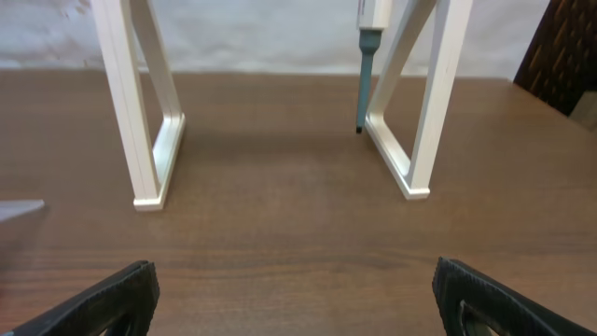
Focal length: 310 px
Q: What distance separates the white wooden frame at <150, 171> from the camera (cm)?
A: 28.9
